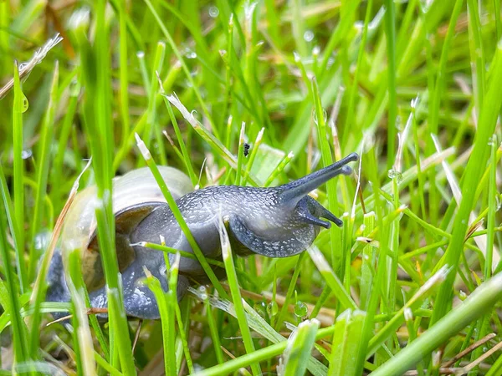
Operator: How wide is the snail shell, for grasping purposes (cm)? Number only.
Robot: 1.7
Operator: Tell me the distance between the dry brown grass blade located at x=469, y=349 and the blade of grass located at x=19, y=176. In cm, please. Number only.
Robot: 5.3
